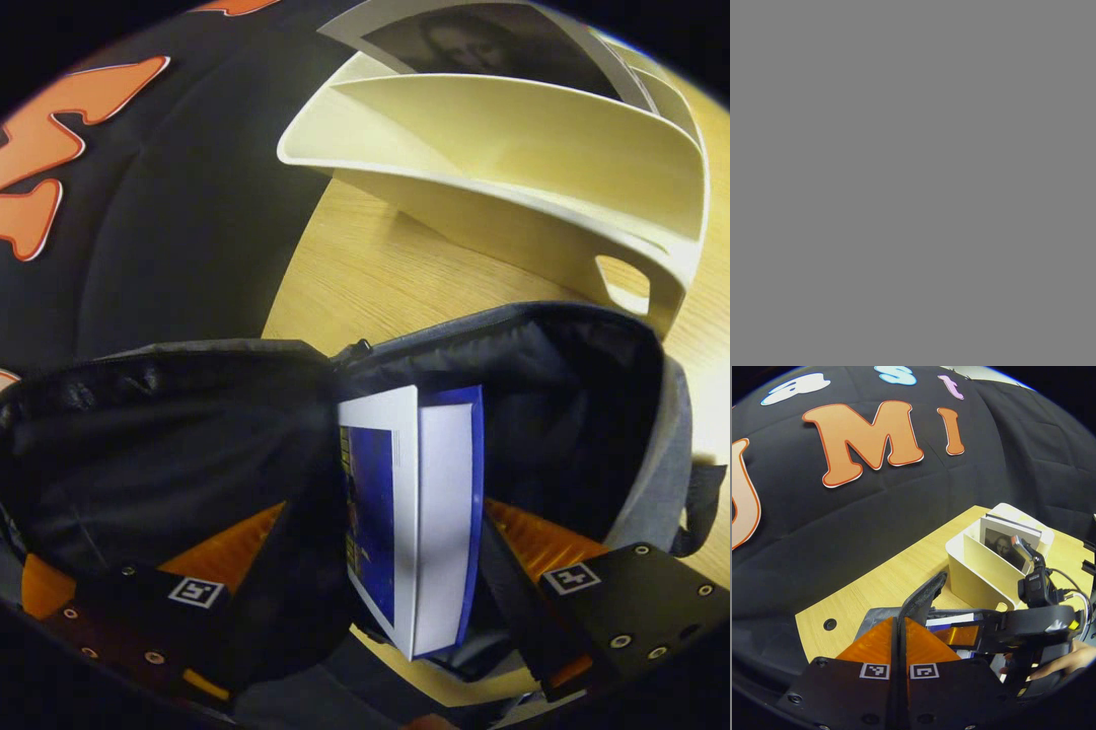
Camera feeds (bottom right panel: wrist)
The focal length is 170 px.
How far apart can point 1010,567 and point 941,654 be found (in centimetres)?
37.9

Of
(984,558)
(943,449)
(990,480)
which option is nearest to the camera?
(984,558)

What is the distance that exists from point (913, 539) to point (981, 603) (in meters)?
0.455

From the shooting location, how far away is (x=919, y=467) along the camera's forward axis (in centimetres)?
56.7

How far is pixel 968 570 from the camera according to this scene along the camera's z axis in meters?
0.377

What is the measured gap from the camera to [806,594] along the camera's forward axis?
0.496 meters

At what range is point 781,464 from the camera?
0.803 ft

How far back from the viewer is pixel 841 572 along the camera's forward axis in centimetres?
56.5

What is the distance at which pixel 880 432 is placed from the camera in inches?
14.90

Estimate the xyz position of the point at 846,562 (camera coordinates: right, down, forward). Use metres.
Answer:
(-0.245, 0.058, 0.560)

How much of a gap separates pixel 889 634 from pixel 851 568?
0.534 metres

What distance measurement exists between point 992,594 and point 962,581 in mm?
106

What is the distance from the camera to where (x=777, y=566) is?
368mm

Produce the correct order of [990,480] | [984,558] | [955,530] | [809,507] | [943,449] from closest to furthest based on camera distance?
1. [809,507]
2. [984,558]
3. [943,449]
4. [955,530]
5. [990,480]

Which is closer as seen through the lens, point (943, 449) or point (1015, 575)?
point (1015, 575)

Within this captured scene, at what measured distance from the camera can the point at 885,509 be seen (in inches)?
22.30

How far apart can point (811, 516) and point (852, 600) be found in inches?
14.91

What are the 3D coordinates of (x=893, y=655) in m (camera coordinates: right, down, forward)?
(-0.010, 0.072, 0.076)

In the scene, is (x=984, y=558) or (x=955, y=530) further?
(x=955, y=530)

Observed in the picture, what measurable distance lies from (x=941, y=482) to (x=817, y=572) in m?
0.678

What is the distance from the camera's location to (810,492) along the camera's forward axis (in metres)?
0.345

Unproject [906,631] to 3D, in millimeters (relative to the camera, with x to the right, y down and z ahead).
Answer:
(-4, 71, 108)

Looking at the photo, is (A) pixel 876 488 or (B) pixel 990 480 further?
(B) pixel 990 480
